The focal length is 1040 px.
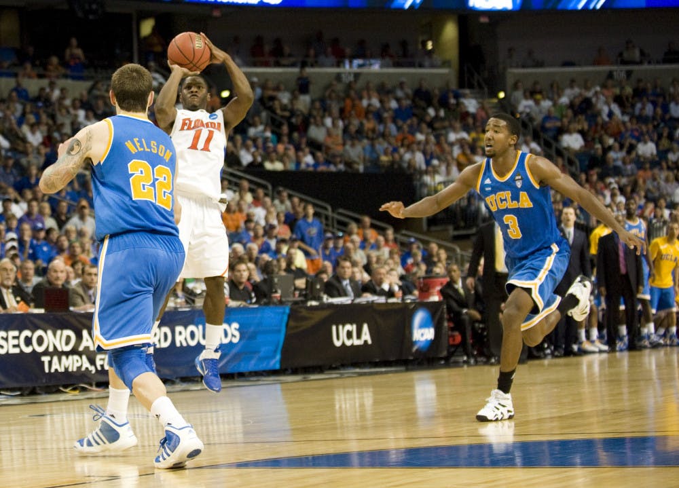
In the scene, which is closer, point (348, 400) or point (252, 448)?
point (252, 448)

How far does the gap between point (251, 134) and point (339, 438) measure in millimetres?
16054

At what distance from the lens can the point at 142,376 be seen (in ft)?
16.9

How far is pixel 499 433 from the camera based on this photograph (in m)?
5.98

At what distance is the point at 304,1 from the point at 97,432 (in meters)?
19.6

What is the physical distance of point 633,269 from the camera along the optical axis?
1538 centimetres

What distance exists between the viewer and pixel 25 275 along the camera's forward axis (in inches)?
470

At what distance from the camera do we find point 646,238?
18672 millimetres

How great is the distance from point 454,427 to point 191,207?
102 inches

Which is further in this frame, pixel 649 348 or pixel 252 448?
pixel 649 348

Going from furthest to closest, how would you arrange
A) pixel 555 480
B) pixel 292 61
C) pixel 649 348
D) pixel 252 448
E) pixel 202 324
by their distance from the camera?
pixel 292 61 → pixel 649 348 → pixel 202 324 → pixel 252 448 → pixel 555 480

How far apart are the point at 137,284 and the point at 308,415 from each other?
102 inches

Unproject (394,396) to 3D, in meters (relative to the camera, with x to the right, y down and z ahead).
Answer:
(0.47, 1.32, 8.98)

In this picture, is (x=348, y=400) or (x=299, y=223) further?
(x=299, y=223)

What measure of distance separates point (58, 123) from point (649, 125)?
15.6 meters

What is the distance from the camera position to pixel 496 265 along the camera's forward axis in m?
13.2

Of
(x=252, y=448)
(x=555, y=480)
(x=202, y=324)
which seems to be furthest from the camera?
(x=202, y=324)

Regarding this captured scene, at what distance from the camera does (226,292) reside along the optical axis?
41.0 ft

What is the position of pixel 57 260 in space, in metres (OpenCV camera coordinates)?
(-3.10, 0.18, 11.41)

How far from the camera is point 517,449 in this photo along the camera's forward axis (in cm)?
520

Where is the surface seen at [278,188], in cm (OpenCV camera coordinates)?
(-114, -104, 1944)

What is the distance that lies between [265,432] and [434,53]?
958 inches

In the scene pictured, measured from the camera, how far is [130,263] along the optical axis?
518 centimetres
